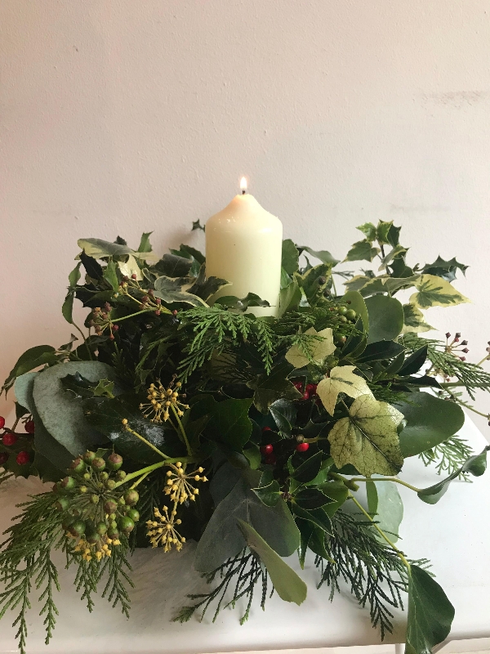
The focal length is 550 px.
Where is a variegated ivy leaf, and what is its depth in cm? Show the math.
Location: (367, 438)
Endpoints: (365, 395), (370, 475)
Size in pixels = √((370 − 365)² + (475 − 395)²) = 80 px
Physical size ≈ 6.0 cm
Depth = focal length × physical size / size in pixels = 550 × 6.0 / 80 = 41.2 cm
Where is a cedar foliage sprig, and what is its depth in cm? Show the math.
Location: (241, 588)
Endpoints: (174, 621), (263, 566)
Size in pixels = √((263 − 174)² + (621 − 566)²) = 105 px
Physical size ≈ 9.0 cm
Depth = focal length × physical size / size in pixels = 550 × 9.0 / 105 = 47.1 cm
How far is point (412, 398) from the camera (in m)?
0.483
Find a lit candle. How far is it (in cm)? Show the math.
Location: (245, 251)
Endpoints: (242, 177), (260, 315)
Size in pixels = √((260 − 242)² + (315 − 177)²) = 139 px
Physical size ≈ 12.9 cm
Depth = focal length × physical size / size in pixels = 550 × 12.9 / 139 = 51.0 cm
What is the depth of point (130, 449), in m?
0.440
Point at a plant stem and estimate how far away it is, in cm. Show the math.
Location: (155, 468)
Endpoints: (114, 486), (193, 457)
Size in pixels = √((193 − 114)² + (486 − 457)²) = 84 px
Physical size ≈ 6.3 cm
Depth = focal length × physical size / size in pixels = 550 × 6.3 / 84 = 41.2 cm
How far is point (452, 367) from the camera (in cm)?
54.2
